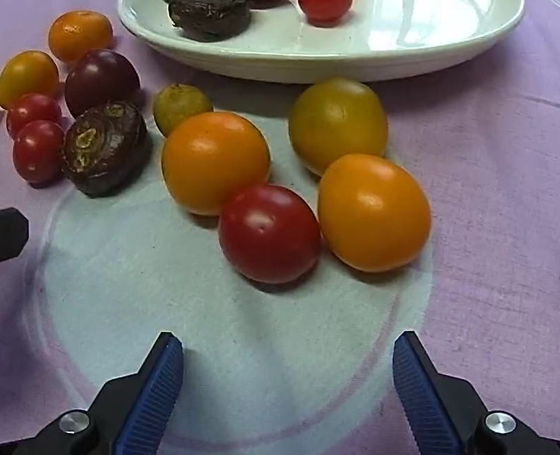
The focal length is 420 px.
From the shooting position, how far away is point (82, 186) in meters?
0.164

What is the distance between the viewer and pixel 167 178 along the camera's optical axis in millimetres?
145

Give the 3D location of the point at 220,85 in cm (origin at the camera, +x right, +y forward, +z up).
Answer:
(-3.0, 20.5, 7.2)

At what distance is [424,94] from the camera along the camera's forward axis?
190mm

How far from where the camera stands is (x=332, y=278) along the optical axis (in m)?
0.139

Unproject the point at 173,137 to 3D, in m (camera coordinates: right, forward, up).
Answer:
(-0.038, 0.144, 0.032)

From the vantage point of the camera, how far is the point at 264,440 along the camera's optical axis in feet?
0.357

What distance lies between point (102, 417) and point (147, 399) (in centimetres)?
1.3

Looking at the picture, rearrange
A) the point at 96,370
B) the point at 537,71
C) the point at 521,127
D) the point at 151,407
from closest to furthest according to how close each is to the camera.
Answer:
the point at 151,407 < the point at 96,370 < the point at 521,127 < the point at 537,71

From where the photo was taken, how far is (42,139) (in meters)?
0.166

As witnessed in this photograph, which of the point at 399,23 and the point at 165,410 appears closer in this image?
the point at 165,410

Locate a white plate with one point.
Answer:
(424, 41)

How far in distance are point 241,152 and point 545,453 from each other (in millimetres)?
122

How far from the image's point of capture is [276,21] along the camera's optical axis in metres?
0.230

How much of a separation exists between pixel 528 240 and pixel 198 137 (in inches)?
4.95

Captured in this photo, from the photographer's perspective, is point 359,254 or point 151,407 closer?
point 151,407

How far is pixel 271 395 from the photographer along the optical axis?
11.7 centimetres

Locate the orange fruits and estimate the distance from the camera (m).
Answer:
(373, 212), 0.121 m

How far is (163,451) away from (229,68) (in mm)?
150
